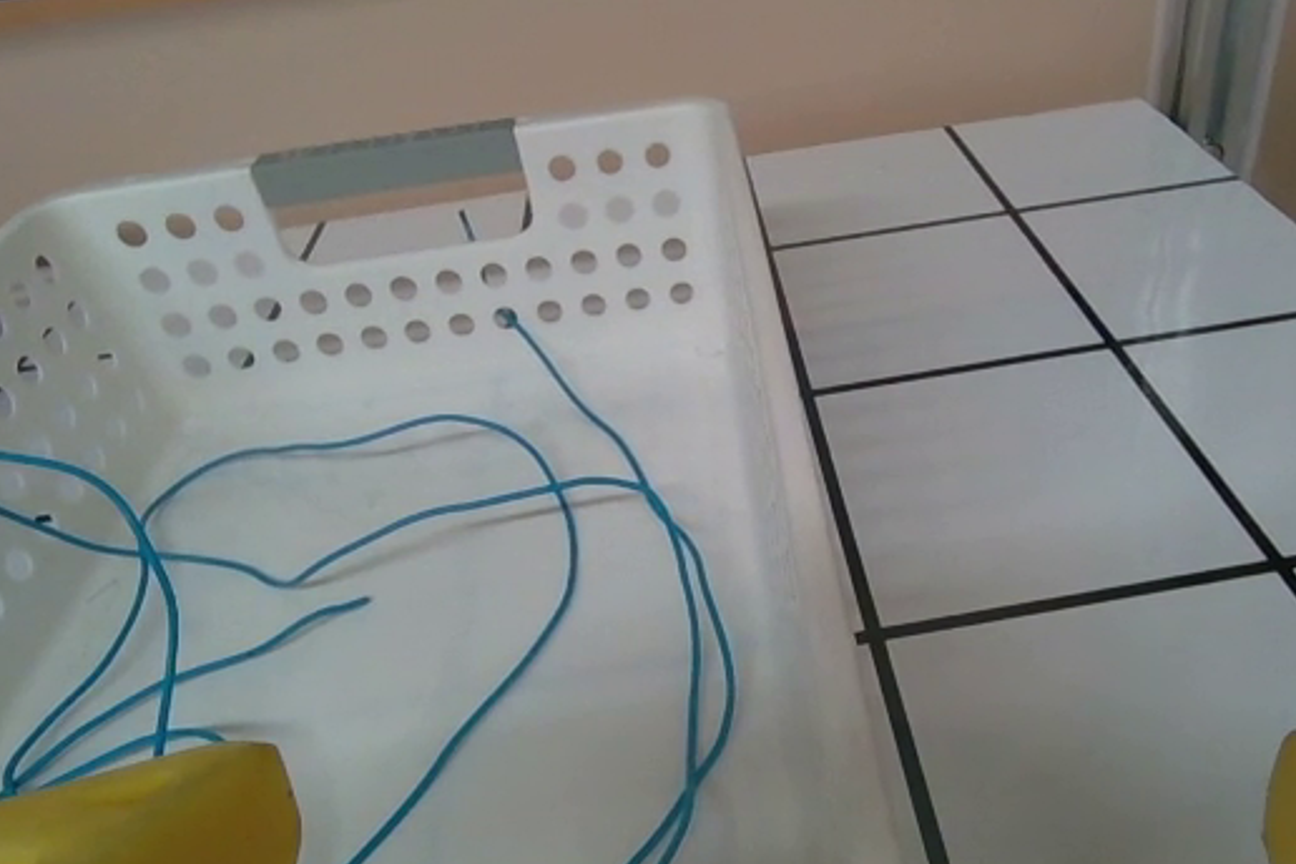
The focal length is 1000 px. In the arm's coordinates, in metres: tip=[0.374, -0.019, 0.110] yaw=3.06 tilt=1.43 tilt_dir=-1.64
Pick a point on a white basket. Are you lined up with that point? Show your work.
White basket: at (141, 327)
Where the gripper would land if it went straight down: below the picture
Offset right in the picture ~ -0.202 m
Offset up in the picture ~ 0.214 m
Picture right, in the arm's axes = (cos(yaw), sin(yaw)) = (cos(3.06), sin(3.06)) = (-0.997, 0.082)
Picture up, in the arm's axes = (-sin(yaw), cos(yaw)) = (-0.082, -0.997)
Move = offset right * picture right + offset up * picture up = -0.202 * (-0.997, 0.082) + 0.214 * (-0.082, -0.997) = (0.184, -0.230) m
New position = tip + move = (0.374, -0.019) + (0.184, -0.230) = (0.558, -0.249) m
Distance to move = sqrt(0.184**2 + (-0.230)**2) = 0.295 m
Lined up (within 0.02 m)? 0.295 >= 0.02, so no
